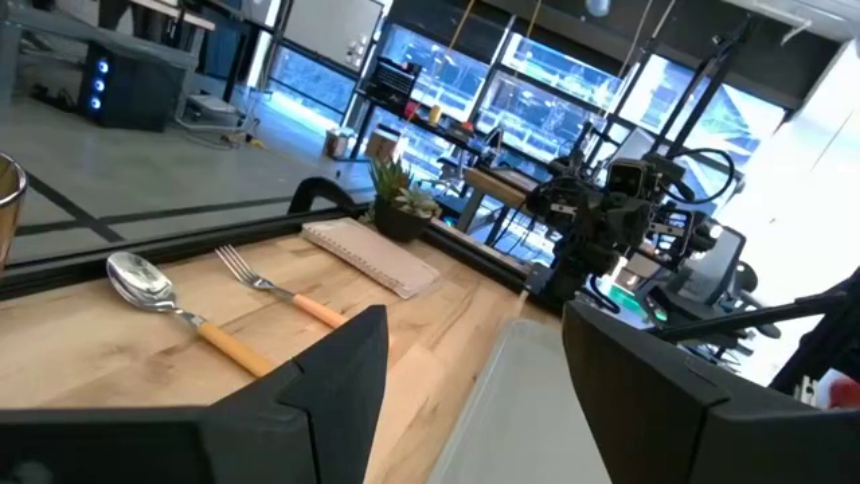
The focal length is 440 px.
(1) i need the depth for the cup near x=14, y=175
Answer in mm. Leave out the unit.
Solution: 150
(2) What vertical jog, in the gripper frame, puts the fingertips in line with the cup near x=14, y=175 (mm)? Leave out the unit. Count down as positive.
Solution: -28
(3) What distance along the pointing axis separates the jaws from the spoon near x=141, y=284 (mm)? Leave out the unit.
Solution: 217
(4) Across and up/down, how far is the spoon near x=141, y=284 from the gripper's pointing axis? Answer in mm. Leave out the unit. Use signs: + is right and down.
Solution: -245, 91
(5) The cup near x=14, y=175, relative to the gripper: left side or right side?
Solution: left
